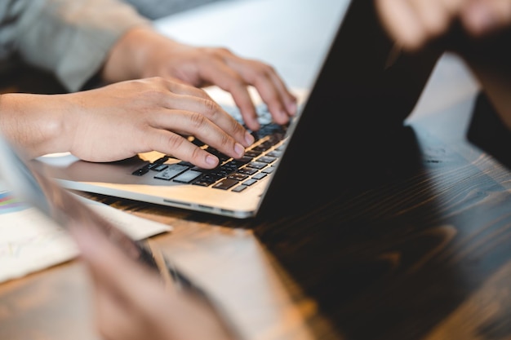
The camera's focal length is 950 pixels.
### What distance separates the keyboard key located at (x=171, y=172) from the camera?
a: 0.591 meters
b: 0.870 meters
b: 0.870 meters

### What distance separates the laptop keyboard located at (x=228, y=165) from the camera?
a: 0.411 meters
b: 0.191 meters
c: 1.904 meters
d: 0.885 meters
d: 0.885 meters

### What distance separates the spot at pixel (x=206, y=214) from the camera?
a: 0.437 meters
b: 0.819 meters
b: 0.819 meters

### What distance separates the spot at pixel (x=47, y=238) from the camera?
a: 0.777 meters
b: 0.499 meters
a: 0.777 meters

